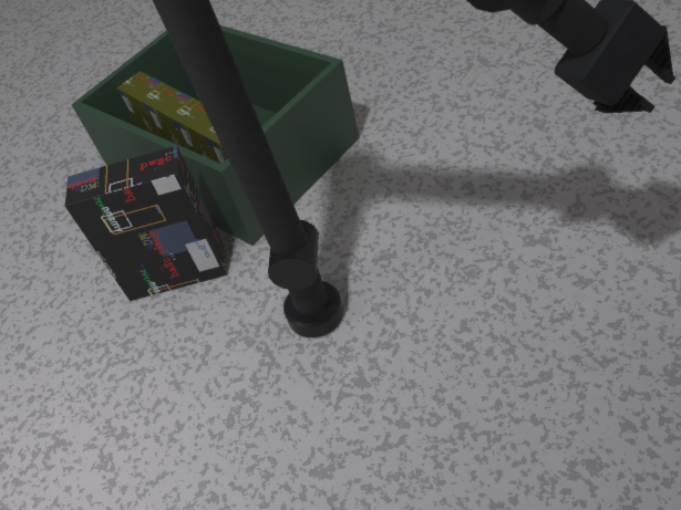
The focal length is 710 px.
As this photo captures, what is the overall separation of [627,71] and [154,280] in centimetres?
75.2

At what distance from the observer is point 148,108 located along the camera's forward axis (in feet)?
3.988

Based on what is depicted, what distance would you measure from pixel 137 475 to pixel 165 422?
0.272 feet

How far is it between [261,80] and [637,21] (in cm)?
80.7

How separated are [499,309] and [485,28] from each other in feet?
2.309

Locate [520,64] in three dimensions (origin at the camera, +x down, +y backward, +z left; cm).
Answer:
(-35.9, -137.1, -33.9)

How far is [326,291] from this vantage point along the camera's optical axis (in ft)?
3.458

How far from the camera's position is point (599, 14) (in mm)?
695

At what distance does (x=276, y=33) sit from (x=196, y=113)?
0.535m

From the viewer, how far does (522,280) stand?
1.045m

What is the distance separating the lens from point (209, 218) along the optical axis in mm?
1136

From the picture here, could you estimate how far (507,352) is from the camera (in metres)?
0.971

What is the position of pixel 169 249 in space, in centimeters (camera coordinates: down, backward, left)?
(-0.9, -109.4, 26.5)

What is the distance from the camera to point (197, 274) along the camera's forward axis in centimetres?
114.7

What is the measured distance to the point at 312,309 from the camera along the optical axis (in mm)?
1020

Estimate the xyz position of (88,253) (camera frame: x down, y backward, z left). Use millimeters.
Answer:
(-2, -1259, 454)

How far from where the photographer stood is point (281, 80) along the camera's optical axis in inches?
52.19

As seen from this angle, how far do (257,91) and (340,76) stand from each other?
25.7 centimetres
